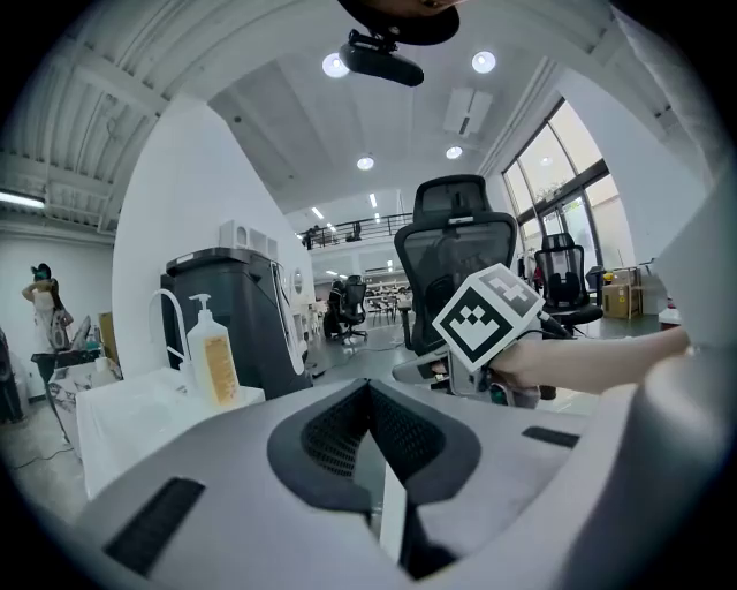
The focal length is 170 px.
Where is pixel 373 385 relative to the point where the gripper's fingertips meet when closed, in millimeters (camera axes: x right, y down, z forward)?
(-3, 2, -12)

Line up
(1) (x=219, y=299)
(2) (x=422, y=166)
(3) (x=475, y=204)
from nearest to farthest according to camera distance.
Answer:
1. (3) (x=475, y=204)
2. (1) (x=219, y=299)
3. (2) (x=422, y=166)

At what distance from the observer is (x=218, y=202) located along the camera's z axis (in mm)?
1657

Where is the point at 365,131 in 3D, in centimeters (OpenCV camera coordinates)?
(-1.5, -450.3, 378.2)

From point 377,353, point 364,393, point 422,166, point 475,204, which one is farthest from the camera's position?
point 422,166

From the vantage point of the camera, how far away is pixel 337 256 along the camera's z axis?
6089 millimetres

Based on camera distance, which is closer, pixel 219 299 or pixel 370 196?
pixel 219 299

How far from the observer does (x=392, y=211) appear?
6004 millimetres

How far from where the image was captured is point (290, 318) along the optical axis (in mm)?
1129

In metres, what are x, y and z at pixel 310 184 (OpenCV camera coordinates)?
(-1.982, -3.892, 5.439)

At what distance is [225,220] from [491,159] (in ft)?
21.948

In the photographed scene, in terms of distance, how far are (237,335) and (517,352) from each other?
2.988 ft

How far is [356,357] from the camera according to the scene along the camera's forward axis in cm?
211.2

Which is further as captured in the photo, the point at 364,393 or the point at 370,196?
the point at 370,196

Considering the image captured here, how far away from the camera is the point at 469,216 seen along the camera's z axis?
55.4cm

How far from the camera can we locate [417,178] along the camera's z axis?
5.143 m

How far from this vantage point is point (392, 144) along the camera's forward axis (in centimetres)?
424.0

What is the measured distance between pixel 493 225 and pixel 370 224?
6.039m

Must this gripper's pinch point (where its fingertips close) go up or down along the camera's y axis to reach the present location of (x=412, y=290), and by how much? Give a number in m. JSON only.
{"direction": "up", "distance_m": 0.069}

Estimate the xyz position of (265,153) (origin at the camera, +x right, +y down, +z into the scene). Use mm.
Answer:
(-2984, -4172, 3892)

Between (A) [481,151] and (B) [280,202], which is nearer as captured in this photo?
(A) [481,151]

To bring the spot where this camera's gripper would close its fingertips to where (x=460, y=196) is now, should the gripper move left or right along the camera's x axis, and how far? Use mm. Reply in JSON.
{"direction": "right", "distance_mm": 335}

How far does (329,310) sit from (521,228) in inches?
232.02

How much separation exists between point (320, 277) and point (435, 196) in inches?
231.72

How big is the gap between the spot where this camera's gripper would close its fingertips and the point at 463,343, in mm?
93

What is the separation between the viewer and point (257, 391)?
412 millimetres

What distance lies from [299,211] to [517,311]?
7.094 m
